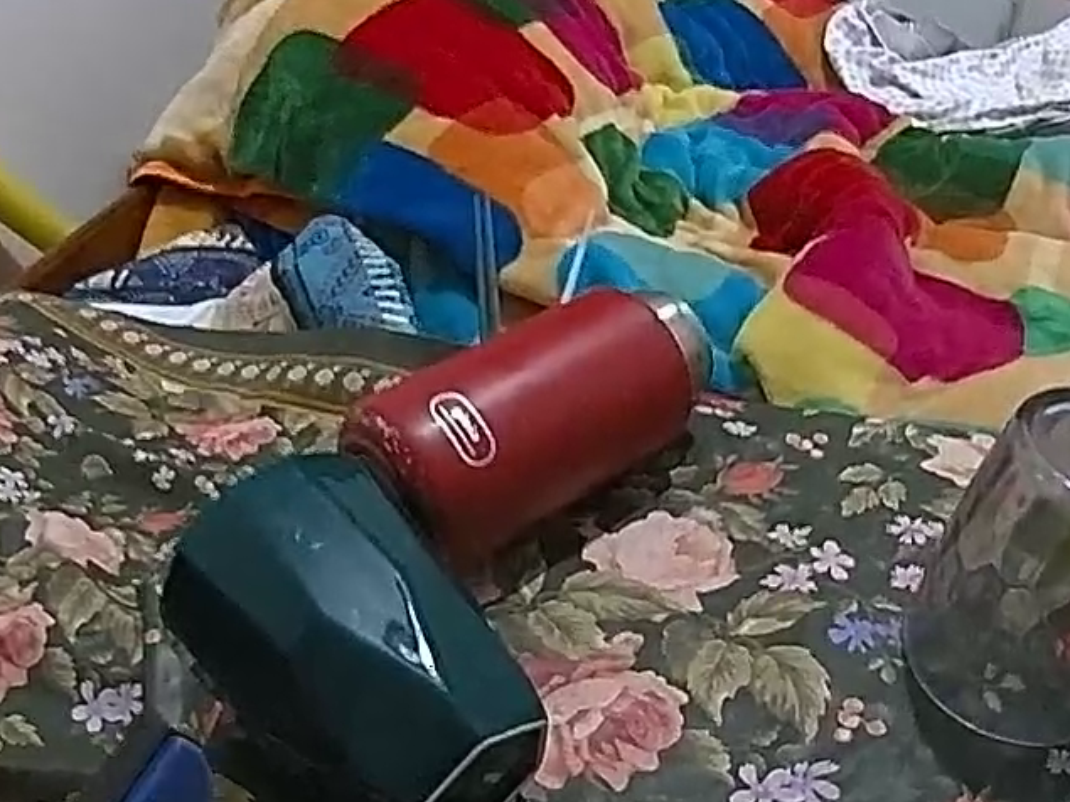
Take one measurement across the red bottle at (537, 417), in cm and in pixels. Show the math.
True size: about 5.7 cm
Edge pixels: (487, 339), (589, 496)
Size in pixels = sqrt((589 - 487)^2 + (496 - 339)^2) = 187 px
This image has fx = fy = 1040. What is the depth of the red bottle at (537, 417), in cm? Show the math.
Distance from the camera = focal length * true size / size in pixels = 1040 * 5.7 / 187 = 31.7 cm
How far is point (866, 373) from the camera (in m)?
0.56
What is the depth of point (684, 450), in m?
0.37
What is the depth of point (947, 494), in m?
0.35
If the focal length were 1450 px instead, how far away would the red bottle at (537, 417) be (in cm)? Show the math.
Distance from the camera = focal length * true size / size in pixels = 1450 * 5.7 / 187 = 44.2 cm
